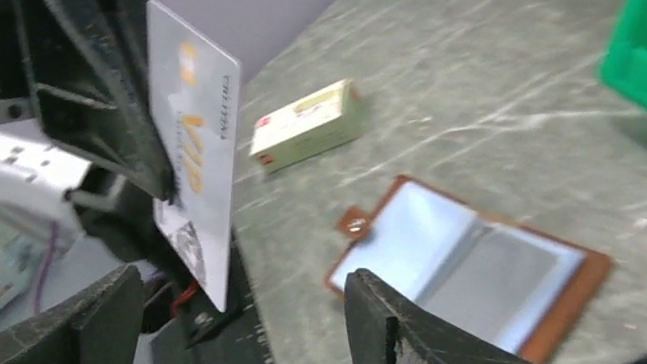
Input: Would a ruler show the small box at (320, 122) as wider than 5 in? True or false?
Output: false
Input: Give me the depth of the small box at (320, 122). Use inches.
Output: around 19.4 in
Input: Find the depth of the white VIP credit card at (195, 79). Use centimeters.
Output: around 14.1 cm
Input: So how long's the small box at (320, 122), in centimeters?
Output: around 12.0 cm
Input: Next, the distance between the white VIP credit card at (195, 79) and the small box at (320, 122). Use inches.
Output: around 14.3 in
